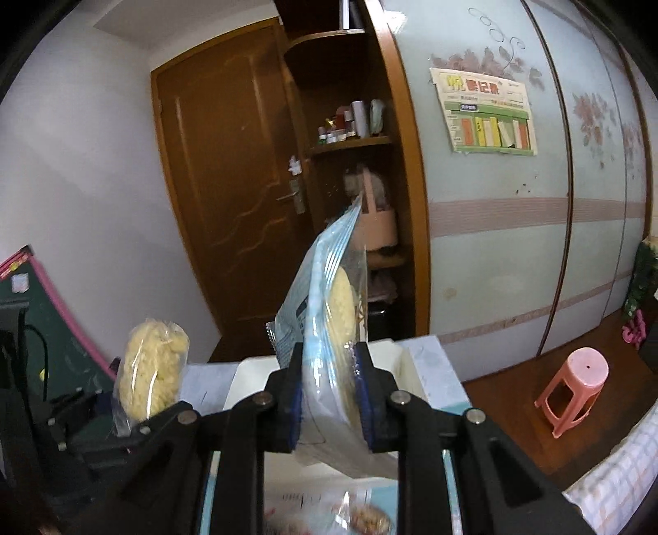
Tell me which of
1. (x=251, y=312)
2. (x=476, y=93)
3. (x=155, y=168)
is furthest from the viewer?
(x=251, y=312)

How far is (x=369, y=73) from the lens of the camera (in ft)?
2.114

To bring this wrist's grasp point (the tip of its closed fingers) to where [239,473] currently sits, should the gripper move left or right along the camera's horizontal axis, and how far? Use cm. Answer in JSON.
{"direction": "left", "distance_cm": 2.3}

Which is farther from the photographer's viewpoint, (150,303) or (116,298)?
(150,303)

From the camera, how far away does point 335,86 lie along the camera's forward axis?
97.9cm

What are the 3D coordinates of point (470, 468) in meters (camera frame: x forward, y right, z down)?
(0.048, 0.039, 0.051)

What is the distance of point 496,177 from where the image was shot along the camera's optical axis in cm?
64.9

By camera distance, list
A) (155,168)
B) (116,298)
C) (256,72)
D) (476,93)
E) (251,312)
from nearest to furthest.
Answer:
(476,93) < (116,298) < (256,72) < (155,168) < (251,312)

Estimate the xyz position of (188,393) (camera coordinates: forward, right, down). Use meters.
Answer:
(0.485, -0.332, 0.259)

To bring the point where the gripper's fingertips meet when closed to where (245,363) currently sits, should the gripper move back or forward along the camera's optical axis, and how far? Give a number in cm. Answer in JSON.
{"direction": "forward", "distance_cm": 31.2}

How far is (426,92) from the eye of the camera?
0.546 metres

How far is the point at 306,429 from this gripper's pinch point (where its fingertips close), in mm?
46

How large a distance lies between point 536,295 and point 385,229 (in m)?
0.768

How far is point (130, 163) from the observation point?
0.908 m

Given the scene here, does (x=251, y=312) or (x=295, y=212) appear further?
(x=251, y=312)

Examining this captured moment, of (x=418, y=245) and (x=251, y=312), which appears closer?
(x=418, y=245)

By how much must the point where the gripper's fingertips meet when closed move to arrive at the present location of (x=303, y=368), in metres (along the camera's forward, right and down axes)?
(-0.032, -0.012, -0.002)

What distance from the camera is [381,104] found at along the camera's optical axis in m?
0.636

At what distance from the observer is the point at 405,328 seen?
3.383ft

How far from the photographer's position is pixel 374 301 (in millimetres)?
1136

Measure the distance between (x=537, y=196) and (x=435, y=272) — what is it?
52.5cm

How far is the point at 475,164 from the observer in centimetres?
63.7

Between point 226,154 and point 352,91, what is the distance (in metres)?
0.759

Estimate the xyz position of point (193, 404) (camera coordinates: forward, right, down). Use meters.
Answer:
(0.455, -0.305, 0.269)

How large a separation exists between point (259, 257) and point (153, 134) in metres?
1.078

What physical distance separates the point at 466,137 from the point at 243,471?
86.6 centimetres

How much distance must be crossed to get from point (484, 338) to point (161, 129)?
2.099 m
